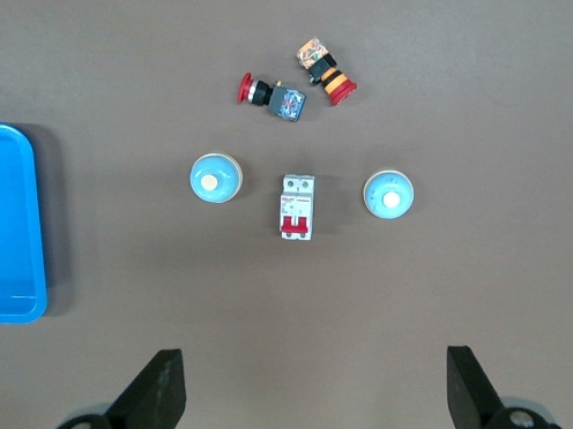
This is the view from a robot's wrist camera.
**In this image, how far are the gripper's fingertips from the white breaker located at (297, 207)?**
14.4in

